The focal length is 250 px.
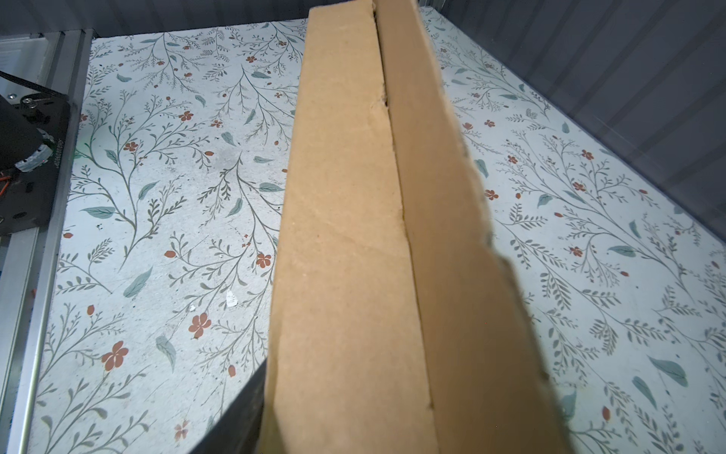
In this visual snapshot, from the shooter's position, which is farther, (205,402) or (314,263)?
(205,402)

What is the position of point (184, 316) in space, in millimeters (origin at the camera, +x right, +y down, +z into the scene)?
(-145, 79, 225)

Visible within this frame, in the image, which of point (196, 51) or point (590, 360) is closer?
point (590, 360)

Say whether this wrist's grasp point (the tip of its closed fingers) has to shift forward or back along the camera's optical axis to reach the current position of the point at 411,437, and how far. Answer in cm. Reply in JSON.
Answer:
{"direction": "back", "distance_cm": 3.1}

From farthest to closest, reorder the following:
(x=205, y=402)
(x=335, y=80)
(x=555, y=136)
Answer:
1. (x=555, y=136)
2. (x=205, y=402)
3. (x=335, y=80)

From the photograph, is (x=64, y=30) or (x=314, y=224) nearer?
(x=314, y=224)

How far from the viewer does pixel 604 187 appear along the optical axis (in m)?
0.352

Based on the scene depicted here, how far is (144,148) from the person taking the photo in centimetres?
32.2

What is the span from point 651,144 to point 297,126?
55.1cm

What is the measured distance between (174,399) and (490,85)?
0.592 meters

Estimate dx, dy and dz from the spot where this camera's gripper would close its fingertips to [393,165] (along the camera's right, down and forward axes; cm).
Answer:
(1.9, -7.1, 0.8)

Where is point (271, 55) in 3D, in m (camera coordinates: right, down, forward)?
(-0.139, -0.277, 0.457)

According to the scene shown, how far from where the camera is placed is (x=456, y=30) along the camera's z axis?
0.570 meters

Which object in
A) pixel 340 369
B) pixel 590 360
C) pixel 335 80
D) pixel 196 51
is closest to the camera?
pixel 340 369

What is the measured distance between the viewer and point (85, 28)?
454mm

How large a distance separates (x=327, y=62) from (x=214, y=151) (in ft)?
0.826

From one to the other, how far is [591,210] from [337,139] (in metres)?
0.385

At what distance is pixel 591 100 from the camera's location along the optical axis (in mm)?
432

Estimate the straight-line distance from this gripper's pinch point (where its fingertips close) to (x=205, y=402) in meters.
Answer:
0.169

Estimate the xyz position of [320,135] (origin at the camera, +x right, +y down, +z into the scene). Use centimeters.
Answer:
(-1.3, -3.5, 11.2)

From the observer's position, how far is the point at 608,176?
36.2cm

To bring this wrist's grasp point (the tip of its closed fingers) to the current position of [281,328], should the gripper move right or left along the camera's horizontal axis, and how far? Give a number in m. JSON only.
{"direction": "left", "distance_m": 0.019}

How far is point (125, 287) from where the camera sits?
0.234 metres

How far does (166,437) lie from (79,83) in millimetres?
473

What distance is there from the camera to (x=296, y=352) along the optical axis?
74mm

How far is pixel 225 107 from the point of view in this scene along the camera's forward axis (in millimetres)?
374

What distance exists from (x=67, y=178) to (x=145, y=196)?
93 millimetres
